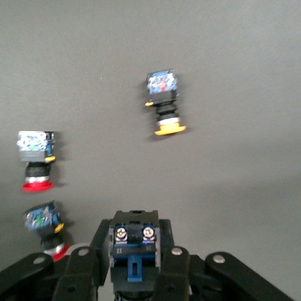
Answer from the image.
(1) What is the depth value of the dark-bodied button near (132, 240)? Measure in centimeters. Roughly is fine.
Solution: 12
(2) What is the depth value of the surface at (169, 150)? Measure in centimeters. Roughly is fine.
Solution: 34
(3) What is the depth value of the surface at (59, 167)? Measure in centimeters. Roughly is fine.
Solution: 33
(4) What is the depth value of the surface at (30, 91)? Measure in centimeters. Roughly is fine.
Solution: 32
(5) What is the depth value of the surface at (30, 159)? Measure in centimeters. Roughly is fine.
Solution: 30
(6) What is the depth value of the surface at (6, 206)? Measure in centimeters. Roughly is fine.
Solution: 34
